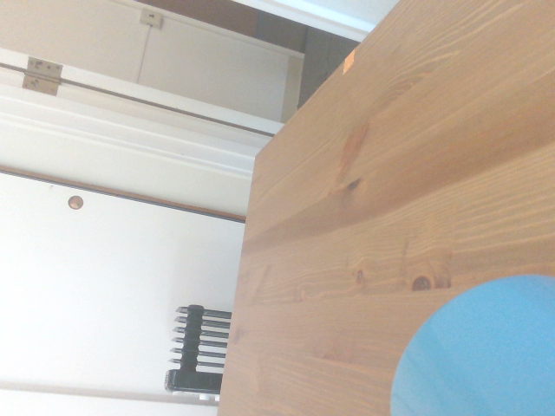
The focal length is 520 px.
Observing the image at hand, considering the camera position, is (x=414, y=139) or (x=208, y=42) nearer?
(x=414, y=139)

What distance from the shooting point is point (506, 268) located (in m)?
0.242

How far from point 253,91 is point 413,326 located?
9.724 ft

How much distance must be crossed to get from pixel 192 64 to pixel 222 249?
124.7cm

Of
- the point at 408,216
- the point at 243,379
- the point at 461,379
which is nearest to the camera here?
the point at 461,379

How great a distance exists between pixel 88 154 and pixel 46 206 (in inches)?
11.24

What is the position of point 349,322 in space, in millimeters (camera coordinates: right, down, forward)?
(54, 78, 380)

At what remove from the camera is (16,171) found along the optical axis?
2.184 m

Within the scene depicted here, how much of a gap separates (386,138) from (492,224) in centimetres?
14.1

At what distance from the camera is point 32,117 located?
1.624 metres

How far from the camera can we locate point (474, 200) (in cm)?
27.3

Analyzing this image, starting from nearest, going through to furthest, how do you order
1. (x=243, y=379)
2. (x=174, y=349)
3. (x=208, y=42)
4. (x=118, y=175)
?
(x=243, y=379) < (x=174, y=349) < (x=118, y=175) < (x=208, y=42)

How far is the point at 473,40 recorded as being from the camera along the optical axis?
302 mm

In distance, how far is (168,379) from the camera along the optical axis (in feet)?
6.349

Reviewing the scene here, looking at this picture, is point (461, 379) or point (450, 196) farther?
point (450, 196)

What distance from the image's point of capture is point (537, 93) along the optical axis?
9.65 inches

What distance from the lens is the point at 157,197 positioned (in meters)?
2.364

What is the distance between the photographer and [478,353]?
0.139 meters

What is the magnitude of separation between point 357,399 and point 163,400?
6.650 ft

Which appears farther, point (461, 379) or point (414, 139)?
point (414, 139)

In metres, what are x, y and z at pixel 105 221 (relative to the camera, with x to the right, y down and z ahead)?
(-0.726, 0.026, 2.260)

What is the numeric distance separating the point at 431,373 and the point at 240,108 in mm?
3031

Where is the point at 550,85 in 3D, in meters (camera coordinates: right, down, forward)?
(0.124, -0.059, 0.238)
